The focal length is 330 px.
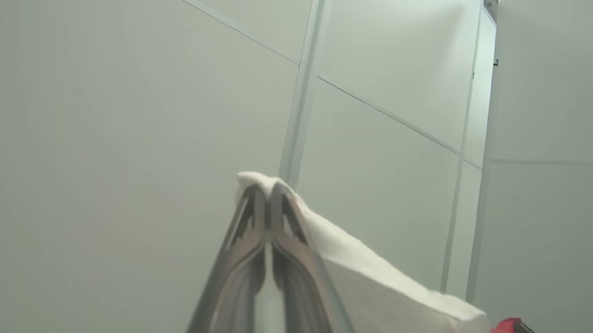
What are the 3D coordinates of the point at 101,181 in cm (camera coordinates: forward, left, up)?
(46.3, 28.8, -2.3)

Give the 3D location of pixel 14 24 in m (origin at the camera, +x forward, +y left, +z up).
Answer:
(0.393, 0.368, 0.187)

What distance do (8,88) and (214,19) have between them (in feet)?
1.077

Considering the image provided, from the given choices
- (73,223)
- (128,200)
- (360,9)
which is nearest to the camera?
(73,223)

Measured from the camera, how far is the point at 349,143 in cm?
78.4

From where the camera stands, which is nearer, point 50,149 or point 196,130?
point 50,149

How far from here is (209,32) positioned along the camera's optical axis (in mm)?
562

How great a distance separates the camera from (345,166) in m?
0.782

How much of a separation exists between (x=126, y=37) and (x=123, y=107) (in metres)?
0.106

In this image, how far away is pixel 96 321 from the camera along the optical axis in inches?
18.09

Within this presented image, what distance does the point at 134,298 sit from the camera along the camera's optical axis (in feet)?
1.625

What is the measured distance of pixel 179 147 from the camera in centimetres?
53.4

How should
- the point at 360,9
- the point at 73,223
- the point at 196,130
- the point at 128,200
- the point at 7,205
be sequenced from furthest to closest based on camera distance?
the point at 360,9 → the point at 196,130 → the point at 128,200 → the point at 73,223 → the point at 7,205

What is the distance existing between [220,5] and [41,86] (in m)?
0.317

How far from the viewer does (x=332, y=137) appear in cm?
75.0

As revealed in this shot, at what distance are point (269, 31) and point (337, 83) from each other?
201 mm

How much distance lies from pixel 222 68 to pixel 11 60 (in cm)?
30.4

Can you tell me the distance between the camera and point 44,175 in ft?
1.368

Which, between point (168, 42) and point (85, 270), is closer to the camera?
point (85, 270)

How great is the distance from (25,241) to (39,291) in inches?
2.86

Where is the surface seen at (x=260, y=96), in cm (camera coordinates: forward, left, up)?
(63.4, 7.1, 13.4)

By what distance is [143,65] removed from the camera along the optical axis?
0.496 m
